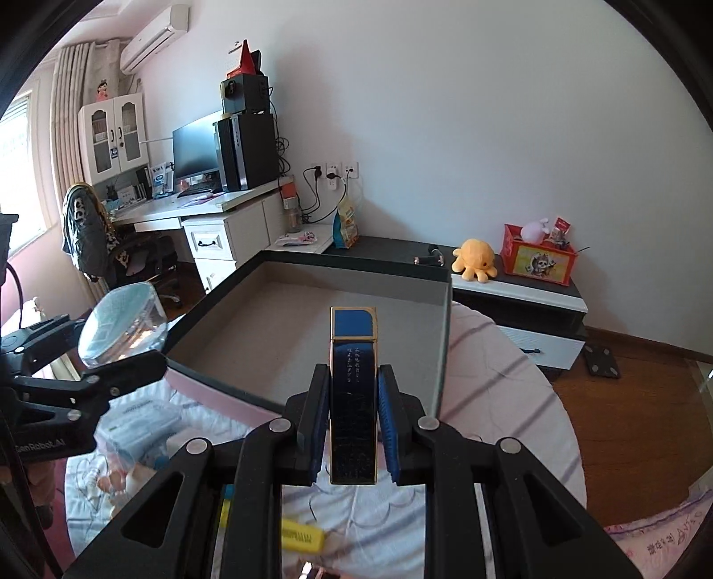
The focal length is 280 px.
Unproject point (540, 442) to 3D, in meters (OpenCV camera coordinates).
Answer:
(0.169, 0.123, 0.180)

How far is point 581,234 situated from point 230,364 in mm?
1496

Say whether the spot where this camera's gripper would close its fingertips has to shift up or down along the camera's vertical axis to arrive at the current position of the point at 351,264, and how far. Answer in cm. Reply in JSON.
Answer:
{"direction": "up", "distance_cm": 9.1}

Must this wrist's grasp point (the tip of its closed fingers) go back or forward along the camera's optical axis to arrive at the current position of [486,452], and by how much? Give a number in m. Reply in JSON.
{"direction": "back", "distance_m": 0.065}

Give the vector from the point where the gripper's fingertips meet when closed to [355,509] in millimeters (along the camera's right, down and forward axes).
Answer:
(2, 113, 32)

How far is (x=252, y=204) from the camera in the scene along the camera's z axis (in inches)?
43.78

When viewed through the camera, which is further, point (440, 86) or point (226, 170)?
point (226, 170)

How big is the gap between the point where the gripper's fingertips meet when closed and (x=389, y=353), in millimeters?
167

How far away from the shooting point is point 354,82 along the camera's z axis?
97.0 centimetres

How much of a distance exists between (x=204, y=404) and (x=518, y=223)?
4.443 ft

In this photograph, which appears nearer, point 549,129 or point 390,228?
point 549,129

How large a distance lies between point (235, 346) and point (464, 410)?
0.26m

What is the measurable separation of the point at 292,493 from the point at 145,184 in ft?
8.53

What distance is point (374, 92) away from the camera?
0.98m

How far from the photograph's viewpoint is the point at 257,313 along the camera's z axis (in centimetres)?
35.7

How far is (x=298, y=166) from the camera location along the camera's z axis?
4.285 feet

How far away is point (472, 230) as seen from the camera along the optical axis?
46.98 inches

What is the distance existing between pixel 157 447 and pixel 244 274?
259mm

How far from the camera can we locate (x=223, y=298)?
1.094 feet

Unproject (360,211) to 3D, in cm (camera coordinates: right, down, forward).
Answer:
(4.6, -47.6, 134.3)

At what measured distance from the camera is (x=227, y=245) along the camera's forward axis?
104.5 cm

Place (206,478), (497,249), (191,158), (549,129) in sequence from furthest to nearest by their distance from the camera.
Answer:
(191,158), (497,249), (549,129), (206,478)

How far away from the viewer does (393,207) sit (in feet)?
4.18

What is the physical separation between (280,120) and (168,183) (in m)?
1.11

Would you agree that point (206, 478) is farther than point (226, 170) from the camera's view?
No

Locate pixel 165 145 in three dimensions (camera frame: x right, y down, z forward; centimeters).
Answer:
(-144.3, -124.0, 149.3)

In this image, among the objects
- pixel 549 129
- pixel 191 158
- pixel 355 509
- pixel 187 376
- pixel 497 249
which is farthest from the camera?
pixel 191 158
